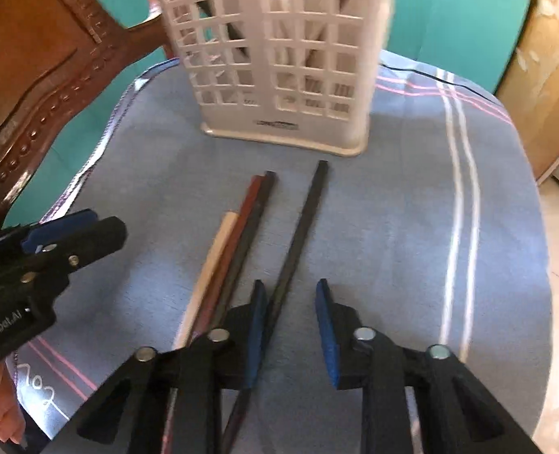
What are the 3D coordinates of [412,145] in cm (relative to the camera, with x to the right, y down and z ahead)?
(9.9, -6.2, 16.1)

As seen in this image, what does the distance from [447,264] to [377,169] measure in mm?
78

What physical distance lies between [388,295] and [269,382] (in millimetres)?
74

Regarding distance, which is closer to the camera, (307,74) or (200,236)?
(307,74)

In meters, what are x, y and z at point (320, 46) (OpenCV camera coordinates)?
(0.020, -0.093, 0.102)

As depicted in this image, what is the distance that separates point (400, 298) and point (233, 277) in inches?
3.49

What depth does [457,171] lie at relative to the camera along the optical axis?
141 millimetres

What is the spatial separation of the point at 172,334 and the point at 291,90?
155 millimetres

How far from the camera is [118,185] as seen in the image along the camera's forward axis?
161 millimetres

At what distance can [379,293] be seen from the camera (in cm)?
11.8

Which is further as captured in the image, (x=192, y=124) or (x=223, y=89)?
(x=192, y=124)

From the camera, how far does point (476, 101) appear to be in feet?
0.561

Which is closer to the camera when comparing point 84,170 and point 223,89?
point 223,89

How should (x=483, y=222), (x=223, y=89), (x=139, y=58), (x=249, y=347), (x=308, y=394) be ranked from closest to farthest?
(x=249, y=347) < (x=308, y=394) < (x=483, y=222) < (x=223, y=89) < (x=139, y=58)

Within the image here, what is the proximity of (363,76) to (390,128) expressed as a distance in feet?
0.249

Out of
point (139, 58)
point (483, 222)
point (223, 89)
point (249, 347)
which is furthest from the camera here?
point (139, 58)

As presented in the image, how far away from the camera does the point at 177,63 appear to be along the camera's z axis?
0.225 metres

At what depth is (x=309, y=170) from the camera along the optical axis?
162 millimetres

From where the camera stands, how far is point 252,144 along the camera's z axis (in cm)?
17.8

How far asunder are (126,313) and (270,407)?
0.319ft

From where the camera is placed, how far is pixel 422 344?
10.0 centimetres

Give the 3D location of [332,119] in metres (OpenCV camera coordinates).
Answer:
(0.033, -0.069, 0.146)

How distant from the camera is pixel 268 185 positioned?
154mm
